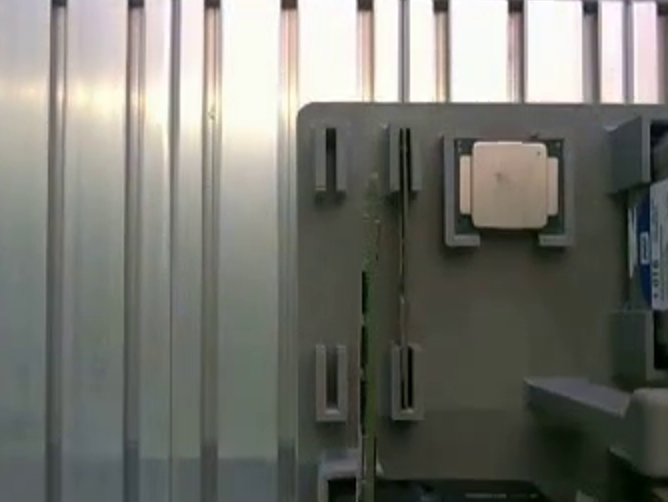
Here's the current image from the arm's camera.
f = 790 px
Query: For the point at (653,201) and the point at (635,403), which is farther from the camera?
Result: The point at (653,201).
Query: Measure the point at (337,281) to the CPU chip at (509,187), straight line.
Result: 9.7 cm.
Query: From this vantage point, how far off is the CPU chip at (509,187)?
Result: 39.2 cm.
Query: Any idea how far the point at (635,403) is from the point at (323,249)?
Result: 17.8 cm.
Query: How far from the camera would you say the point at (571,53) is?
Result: 42.1 cm.
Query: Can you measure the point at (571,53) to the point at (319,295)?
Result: 18.5 cm.
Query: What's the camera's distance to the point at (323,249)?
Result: 40.1 cm.
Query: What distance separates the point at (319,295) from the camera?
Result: 39.9 cm.
